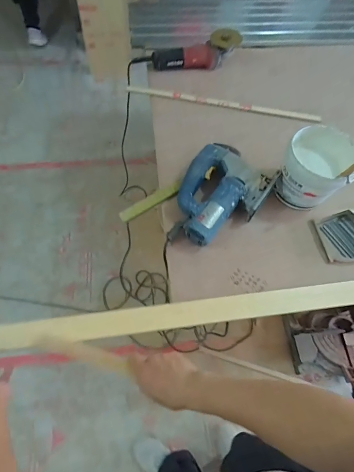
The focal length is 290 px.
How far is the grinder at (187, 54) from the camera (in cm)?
96.0
